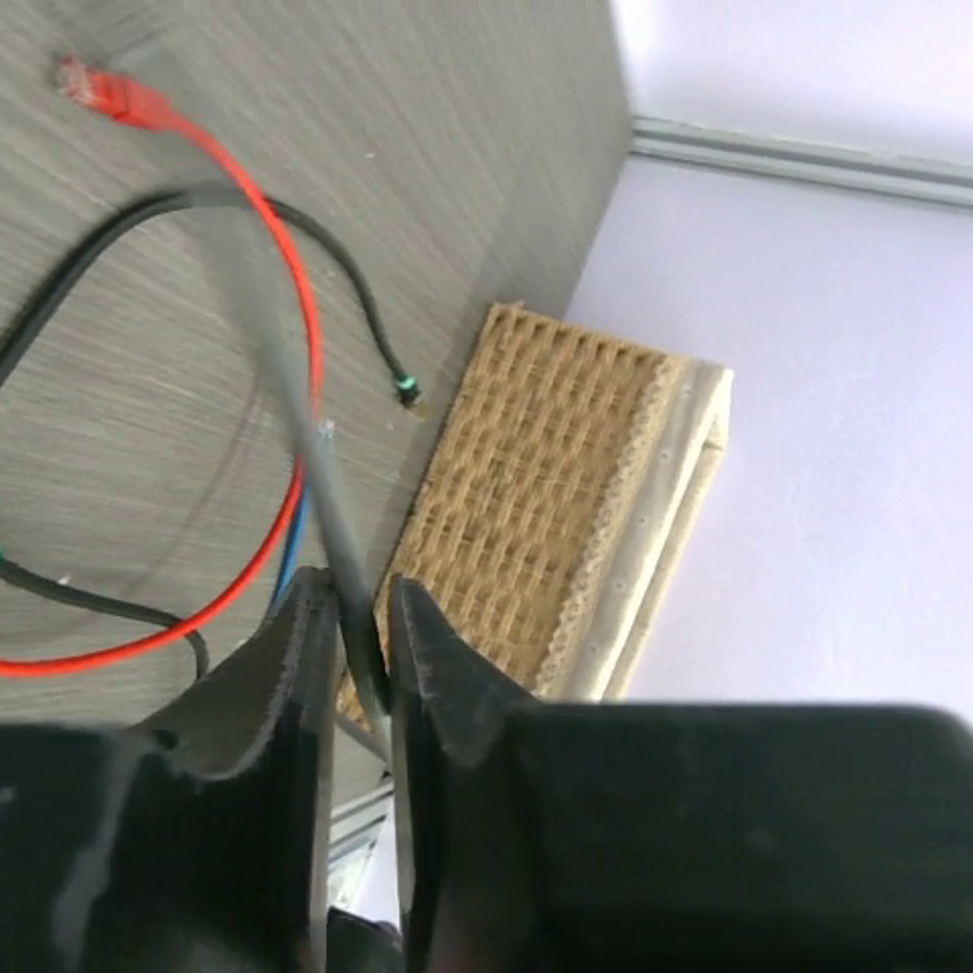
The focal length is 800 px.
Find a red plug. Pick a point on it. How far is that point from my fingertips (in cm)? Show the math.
Where the fingertips would meet: pixel (359, 588), depth ≈ 14.9 cm
Red plug: pixel (106, 92), depth ≈ 25.5 cm
Ahead = object depth − fingertip depth = 25.5 − 14.9 = 10.6 cm
Right of the fingertips ≈ -8.4 cm
Down from the fingertips ≈ -14.7 cm
Straight-line distance = √(ahead² + right² + down²) = √(10.6² + (-8.4)² + (-14.7)²) = 20.0 cm
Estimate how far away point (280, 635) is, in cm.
10.6
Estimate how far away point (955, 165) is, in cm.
70.0
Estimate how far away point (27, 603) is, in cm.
31.4
